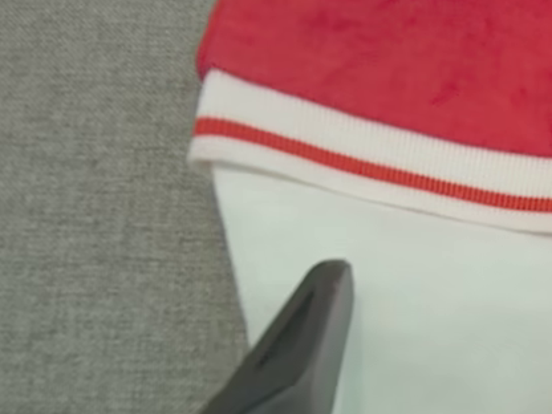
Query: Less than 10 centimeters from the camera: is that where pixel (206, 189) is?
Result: No.
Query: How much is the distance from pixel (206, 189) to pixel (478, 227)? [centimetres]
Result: 5.8 centimeters.
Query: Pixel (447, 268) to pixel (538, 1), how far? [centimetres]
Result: 7.1 centimeters.
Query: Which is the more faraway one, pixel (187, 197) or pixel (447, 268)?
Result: Pixel (187, 197).
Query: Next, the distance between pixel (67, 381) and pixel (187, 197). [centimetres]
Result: 4.2 centimeters.
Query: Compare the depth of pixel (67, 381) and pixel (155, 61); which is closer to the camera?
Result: Pixel (67, 381).
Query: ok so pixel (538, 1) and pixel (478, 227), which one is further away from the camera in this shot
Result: Pixel (538, 1).
